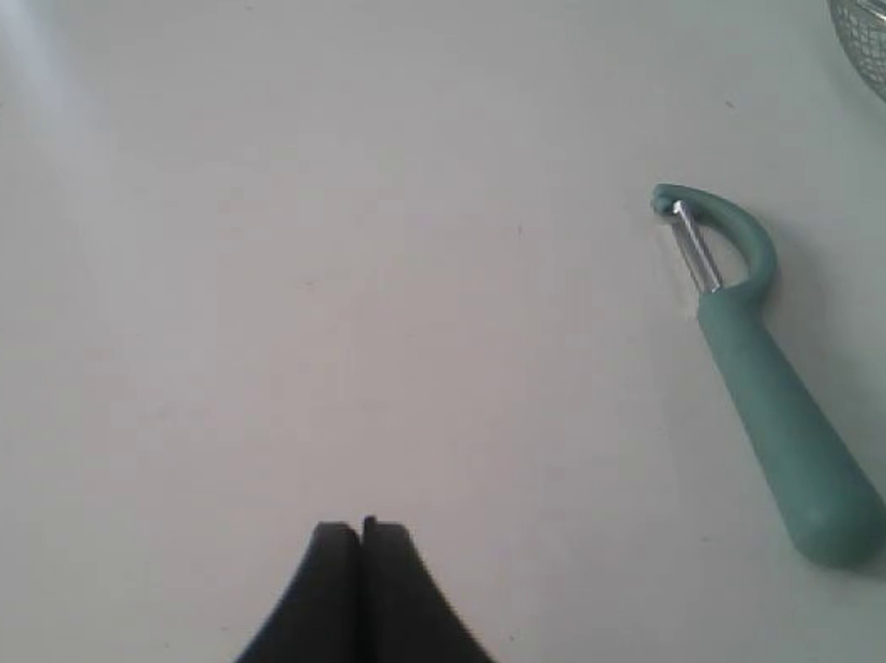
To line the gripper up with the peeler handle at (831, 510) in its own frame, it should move 12.4 cm to the right and 3.9 cm down.
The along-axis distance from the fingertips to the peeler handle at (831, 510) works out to 8.8 cm.
